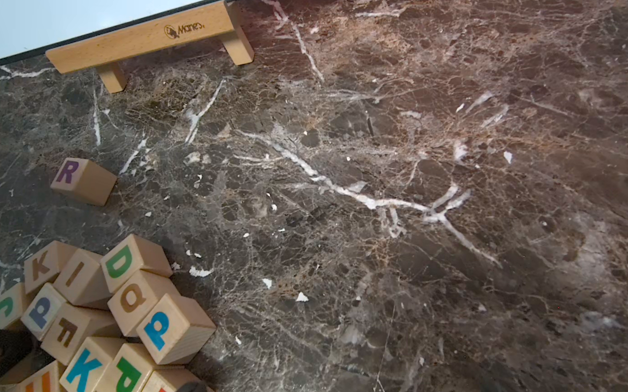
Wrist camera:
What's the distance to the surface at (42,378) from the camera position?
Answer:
8.1 inches
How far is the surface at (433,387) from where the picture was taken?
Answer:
6.2 inches
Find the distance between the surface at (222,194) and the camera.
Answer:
10.3 inches
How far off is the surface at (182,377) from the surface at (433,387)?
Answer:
6.0 inches
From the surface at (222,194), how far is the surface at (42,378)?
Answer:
6.3 inches
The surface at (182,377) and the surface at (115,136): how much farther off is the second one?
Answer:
5.7 inches
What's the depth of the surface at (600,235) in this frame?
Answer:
6.4 inches
